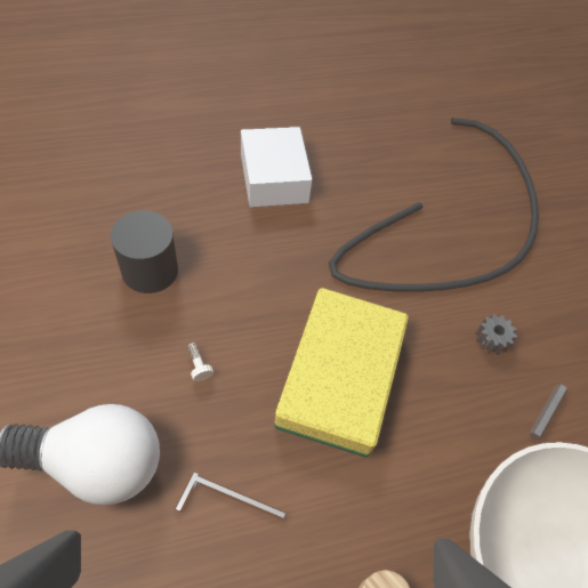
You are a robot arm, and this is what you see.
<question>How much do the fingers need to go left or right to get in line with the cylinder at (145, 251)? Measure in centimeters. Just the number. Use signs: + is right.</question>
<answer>-10.4</answer>
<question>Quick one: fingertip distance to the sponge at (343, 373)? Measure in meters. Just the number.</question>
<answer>0.292</answer>
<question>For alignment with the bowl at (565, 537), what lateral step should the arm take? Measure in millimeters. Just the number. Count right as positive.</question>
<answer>170</answer>
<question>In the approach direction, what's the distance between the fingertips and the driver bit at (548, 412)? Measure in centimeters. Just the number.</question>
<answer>31.2</answer>
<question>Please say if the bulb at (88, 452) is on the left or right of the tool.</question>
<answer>left</answer>
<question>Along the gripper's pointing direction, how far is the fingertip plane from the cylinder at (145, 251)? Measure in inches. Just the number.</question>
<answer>11.9</answer>
